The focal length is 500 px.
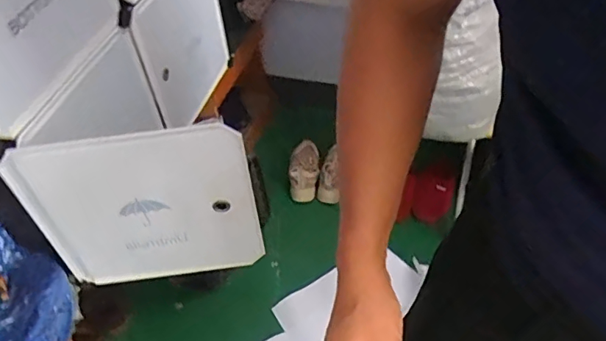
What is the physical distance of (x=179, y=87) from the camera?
1.198m

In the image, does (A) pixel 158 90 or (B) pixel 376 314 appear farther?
(A) pixel 158 90

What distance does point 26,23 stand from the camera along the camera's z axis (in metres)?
0.725

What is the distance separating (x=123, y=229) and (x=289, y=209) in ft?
3.038

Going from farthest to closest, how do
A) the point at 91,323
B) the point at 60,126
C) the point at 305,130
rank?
the point at 305,130 → the point at 91,323 → the point at 60,126

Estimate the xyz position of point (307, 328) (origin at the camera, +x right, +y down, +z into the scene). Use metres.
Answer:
(0.013, 0.439, 1.384)

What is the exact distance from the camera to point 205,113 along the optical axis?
1485 millimetres

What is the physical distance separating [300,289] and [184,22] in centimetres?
80.9

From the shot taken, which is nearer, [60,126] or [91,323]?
[60,126]

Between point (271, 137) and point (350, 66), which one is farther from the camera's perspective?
point (271, 137)

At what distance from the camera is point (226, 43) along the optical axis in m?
1.366

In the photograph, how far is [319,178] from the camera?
1.725 meters

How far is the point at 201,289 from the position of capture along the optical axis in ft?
5.107

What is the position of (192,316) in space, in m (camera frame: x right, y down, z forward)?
(-0.341, 0.450, 1.539)

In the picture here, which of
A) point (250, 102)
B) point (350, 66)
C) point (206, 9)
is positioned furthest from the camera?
point (250, 102)

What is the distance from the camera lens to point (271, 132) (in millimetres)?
2090

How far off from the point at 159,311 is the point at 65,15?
0.953m

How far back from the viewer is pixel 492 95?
1.179 metres

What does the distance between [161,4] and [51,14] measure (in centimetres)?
31.2

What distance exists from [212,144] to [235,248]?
0.245m

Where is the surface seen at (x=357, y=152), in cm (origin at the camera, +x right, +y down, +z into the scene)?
(4.9, -1.6, 45.4)

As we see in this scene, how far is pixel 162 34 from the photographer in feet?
3.567

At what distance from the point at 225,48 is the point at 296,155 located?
550 millimetres
